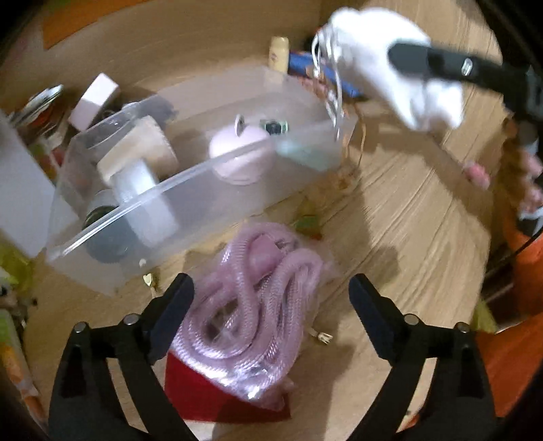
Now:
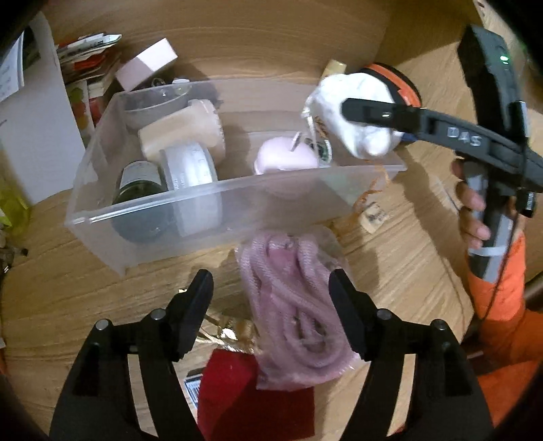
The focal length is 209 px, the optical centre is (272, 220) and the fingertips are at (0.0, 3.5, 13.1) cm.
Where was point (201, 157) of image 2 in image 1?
[142, 170]
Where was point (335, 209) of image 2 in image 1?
[304, 180]
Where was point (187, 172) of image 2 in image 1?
[133, 187]
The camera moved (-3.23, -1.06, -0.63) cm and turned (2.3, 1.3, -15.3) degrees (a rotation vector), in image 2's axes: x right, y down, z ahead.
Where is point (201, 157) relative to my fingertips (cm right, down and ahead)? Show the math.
In image 1: (142, 170)
Lens distortion: too large to triangulate
Depth by eye ≈ 13.3 cm
Right of the camera ≈ -4.9 cm
Down from the camera ≈ -4.3 cm
From the fingertips = (right, down, depth) − fingertips = (-4.9, -4.3, 13.3) − (0.0, 3.5, 13.1) = (-4.9, -7.8, 0.2) cm
If I closed now, would that point be between the fingertips? no
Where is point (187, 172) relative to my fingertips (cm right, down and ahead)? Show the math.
In image 1: (133, 187)
Lens distortion: too large to triangulate
Depth by eye ≈ 12.5 cm
Right of the camera ≈ -5.5 cm
Down from the camera ≈ -3.1 cm
From the fingertips = (right, down, depth) − fingertips = (-5.5, -3.1, 12.5) − (0.0, 3.5, 13.1) = (-5.5, -6.6, -0.6) cm
If I closed now, would that point be between the fingertips? no
